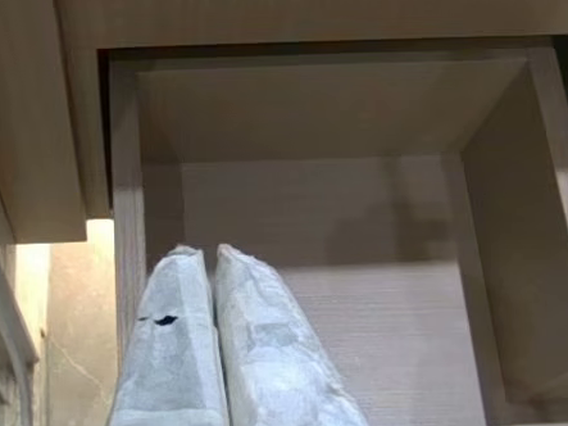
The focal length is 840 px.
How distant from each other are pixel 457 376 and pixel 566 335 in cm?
7.8

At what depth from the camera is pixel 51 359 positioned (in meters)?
0.706

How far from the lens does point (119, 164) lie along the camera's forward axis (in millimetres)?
443

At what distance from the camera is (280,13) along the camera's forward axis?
435mm

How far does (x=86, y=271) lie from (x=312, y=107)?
0.313 m

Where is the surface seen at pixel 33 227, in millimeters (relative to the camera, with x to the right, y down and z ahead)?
(-175, 9, 564)

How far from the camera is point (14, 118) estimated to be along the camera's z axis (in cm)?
45.7

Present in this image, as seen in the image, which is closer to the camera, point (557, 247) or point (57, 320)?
point (557, 247)

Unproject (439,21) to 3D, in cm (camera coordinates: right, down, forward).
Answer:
(7.7, -9.8, 46.6)

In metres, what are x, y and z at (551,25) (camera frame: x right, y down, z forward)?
(0.137, -0.097, 0.484)

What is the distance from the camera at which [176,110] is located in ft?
1.649

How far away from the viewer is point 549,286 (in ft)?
1.618

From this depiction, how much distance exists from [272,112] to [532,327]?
19.8 cm

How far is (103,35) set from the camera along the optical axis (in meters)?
0.426

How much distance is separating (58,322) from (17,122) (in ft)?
0.991

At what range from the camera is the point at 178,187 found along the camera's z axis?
0.547 meters

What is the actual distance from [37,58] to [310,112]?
0.584 ft

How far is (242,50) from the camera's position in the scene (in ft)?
1.584

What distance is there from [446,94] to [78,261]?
365 millimetres
